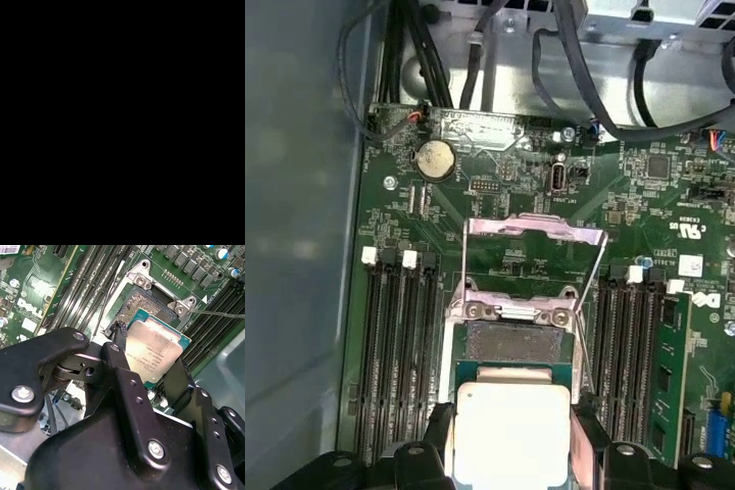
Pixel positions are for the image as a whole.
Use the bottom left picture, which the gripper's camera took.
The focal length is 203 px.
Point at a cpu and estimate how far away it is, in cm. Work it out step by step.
Position in the image: (152, 354)
Edges: (128, 334), (173, 364)
Apparent span = √((173 - 128)² + (364 - 334)²) = 54 px
True span ≈ 4.2 cm
Depth = focal length · true span / apparent span = 203 · 4.2 / 54 = 15.8 cm
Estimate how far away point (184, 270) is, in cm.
18.0
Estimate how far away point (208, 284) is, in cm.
18.3
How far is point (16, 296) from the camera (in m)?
0.198
